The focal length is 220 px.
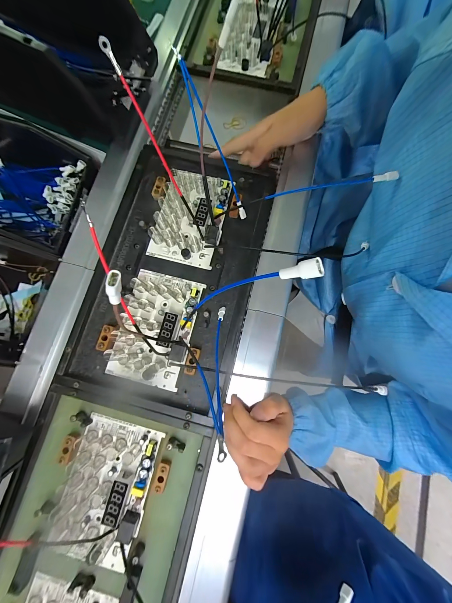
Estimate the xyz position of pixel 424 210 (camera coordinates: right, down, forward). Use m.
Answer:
(0.175, -0.080, 0.197)

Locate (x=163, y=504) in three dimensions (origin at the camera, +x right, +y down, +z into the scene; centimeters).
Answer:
(-6.9, 22.4, 24.7)

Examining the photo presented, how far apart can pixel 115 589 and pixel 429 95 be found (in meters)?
0.557

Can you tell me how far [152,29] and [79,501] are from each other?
700 millimetres

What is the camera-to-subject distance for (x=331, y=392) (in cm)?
31.7

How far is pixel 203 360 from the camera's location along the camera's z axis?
0.901ft

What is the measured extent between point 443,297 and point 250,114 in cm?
49.6

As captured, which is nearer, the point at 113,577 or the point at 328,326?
the point at 113,577

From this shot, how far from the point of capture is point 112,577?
23.6 cm

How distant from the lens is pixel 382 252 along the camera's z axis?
0.242 meters

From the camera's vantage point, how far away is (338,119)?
0.275 meters

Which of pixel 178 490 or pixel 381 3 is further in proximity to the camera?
pixel 381 3

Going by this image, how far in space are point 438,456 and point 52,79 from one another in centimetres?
60.4

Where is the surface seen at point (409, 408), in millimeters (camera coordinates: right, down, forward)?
(236, 138, 288)

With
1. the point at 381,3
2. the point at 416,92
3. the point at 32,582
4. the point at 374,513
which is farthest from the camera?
the point at 374,513

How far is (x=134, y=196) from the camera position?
31.8 centimetres

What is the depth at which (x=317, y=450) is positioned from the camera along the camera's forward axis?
0.283m

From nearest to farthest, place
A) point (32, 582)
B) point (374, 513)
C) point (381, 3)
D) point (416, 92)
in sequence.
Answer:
1. point (416, 92)
2. point (32, 582)
3. point (381, 3)
4. point (374, 513)

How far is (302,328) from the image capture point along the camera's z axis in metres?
0.491

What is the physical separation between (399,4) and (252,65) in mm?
278

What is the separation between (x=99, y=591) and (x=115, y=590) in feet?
0.060

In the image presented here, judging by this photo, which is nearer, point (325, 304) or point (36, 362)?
point (36, 362)

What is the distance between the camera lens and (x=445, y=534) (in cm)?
89.8
